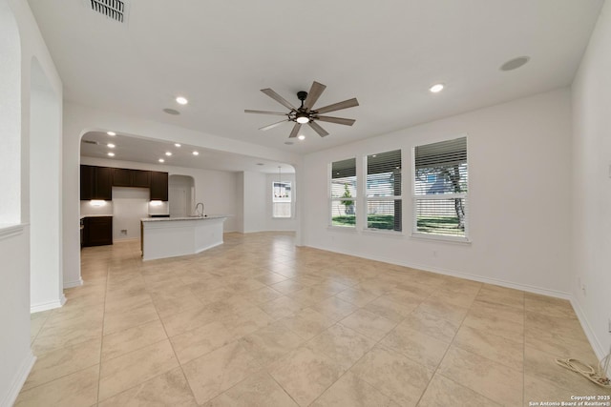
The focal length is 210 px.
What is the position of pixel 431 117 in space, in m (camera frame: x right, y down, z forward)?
(2.33, -1.58, 3.95)

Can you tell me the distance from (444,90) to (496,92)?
31.5 inches

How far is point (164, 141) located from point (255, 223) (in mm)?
6185

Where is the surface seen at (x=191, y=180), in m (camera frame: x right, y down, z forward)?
(-5.05, -1.01, 9.49)

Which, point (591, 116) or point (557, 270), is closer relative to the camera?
point (591, 116)

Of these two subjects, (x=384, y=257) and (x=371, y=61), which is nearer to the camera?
(x=371, y=61)

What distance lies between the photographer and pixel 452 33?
6.61ft

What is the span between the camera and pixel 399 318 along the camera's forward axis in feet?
7.95

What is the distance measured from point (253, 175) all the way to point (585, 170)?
9.50 m

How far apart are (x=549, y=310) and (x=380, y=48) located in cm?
368

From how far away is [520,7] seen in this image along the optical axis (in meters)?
1.75

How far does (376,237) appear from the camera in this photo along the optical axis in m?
5.06

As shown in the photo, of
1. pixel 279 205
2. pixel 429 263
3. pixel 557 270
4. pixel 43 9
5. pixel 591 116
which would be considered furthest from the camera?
pixel 279 205

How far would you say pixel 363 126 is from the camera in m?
4.38

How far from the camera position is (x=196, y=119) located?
13.2ft

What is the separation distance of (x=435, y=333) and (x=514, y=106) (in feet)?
11.7

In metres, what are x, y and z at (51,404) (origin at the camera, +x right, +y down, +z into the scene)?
(-1.62, 1.29, 1.37)

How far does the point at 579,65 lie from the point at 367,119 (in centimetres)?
254

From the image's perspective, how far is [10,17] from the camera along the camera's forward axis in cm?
155

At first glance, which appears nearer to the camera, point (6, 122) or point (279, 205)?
point (6, 122)

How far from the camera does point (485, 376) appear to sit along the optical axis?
162 cm

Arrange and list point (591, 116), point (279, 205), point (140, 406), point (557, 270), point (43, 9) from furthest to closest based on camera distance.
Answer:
point (279, 205) > point (557, 270) > point (591, 116) > point (43, 9) > point (140, 406)

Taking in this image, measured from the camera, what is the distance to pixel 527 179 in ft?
10.5
